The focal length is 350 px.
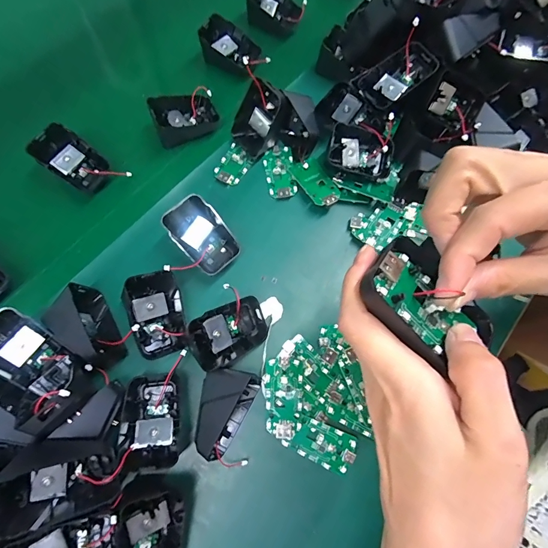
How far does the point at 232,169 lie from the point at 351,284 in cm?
24.8

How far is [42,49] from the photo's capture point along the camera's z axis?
0.756m

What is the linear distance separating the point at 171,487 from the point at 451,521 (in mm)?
219

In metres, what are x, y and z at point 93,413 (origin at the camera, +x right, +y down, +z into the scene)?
(-0.131, 0.102, 0.258)

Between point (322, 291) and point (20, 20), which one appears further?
point (20, 20)

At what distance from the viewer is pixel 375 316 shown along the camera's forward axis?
6.57 inches

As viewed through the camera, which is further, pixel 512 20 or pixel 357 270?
pixel 512 20

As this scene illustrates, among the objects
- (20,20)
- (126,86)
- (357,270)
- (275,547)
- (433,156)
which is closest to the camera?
(357,270)

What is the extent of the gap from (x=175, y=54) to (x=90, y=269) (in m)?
0.754

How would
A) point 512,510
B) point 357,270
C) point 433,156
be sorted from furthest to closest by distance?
point 433,156 > point 357,270 > point 512,510

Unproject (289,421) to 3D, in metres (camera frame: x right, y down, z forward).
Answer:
(0.013, 0.122, 0.293)

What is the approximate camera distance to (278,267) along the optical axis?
1.132ft

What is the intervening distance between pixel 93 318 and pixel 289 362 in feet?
0.585

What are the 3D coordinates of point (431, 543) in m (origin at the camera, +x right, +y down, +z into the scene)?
(0.063, 0.108, 0.142)

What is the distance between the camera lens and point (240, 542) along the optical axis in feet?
0.921

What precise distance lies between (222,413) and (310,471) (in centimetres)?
9.2

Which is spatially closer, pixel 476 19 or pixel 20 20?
pixel 476 19

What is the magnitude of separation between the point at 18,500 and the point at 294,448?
0.619 feet

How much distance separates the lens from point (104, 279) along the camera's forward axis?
0.326 m

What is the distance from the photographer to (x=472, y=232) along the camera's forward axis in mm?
153

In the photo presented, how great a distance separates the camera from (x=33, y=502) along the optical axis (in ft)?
0.750

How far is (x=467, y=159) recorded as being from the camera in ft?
0.513

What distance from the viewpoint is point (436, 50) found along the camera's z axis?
0.357 m
